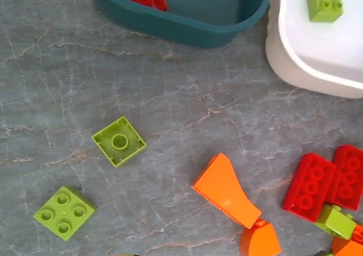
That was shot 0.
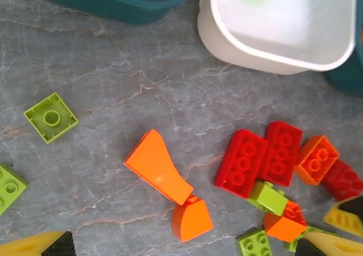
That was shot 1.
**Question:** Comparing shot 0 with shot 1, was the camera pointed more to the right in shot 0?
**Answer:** no

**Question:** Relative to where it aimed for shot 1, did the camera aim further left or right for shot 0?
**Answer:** left

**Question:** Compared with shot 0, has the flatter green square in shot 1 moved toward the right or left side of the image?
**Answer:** left

